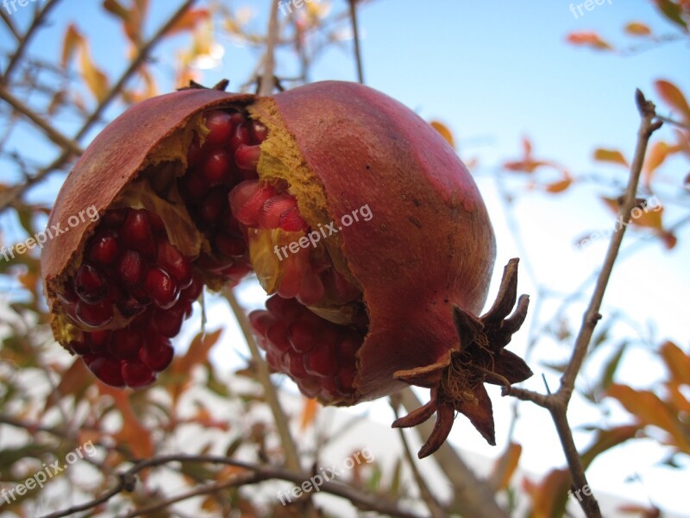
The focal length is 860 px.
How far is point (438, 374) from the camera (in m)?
0.164
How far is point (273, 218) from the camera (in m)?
0.180
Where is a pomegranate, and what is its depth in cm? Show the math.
Position in the image: (304, 240)
Edges: (59, 195), (524, 299)
Size in the image = sqrt((524 - 59)**2 + (299 - 195)**2) = 476 px
Physical size ~ 10.0 cm
Depth = focal length * physical size / size in the image = 860 * 10.0 / 476 = 18.1 cm
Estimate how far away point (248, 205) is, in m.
0.184
